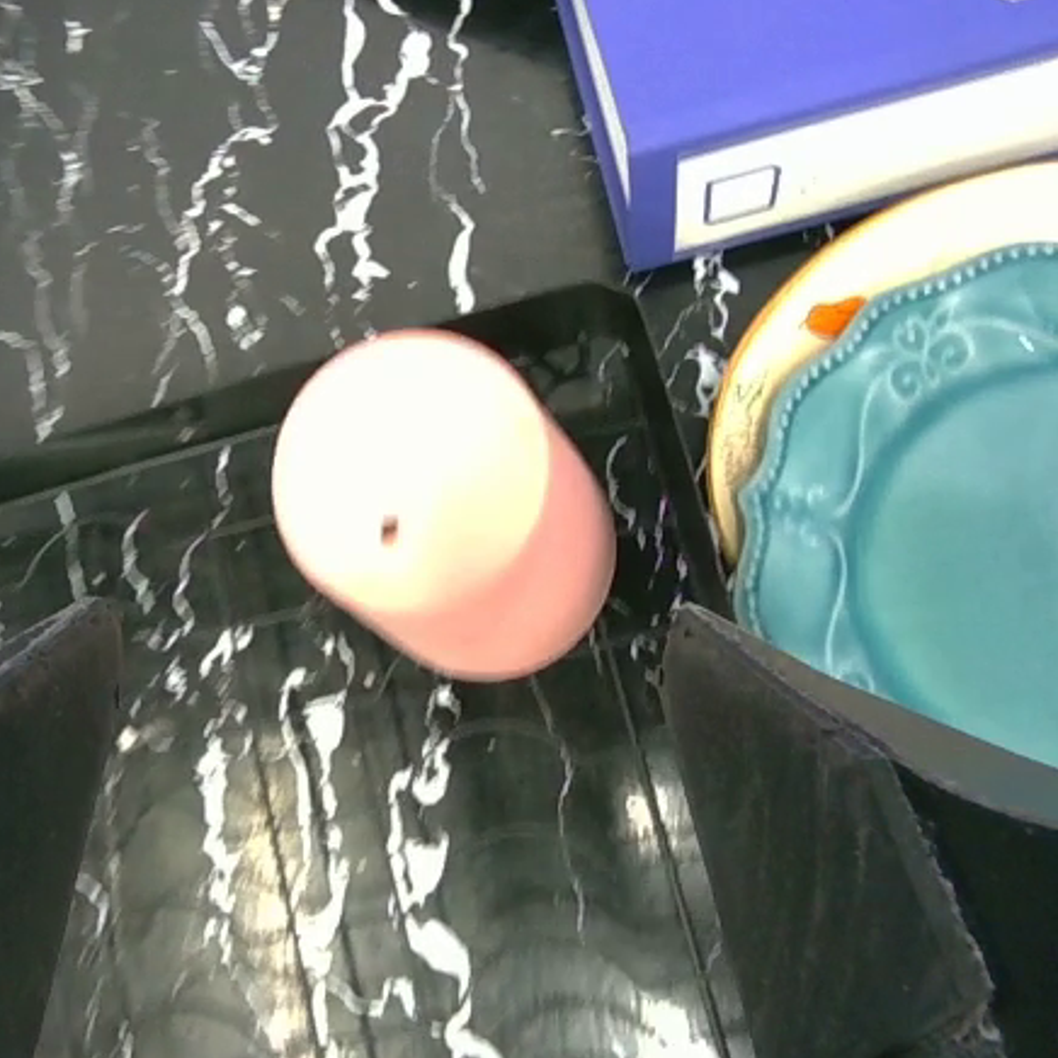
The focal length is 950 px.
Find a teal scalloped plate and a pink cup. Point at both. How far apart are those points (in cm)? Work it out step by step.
Teal scalloped plate: at (952, 496), depth ≈ 29.2 cm
Pink cup: at (440, 508), depth ≈ 19.8 cm
Difference in the image plane ≈ 16.4 cm
Depth difference = 29.2 - 19.8 = 9.4 cm
Straight-line distance = √(difference in the image plane² + depth difference²) = √(16.4² + 9.4²) = 18.9 cm
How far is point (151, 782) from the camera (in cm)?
36.3
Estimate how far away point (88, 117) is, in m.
0.420
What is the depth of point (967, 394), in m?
0.295
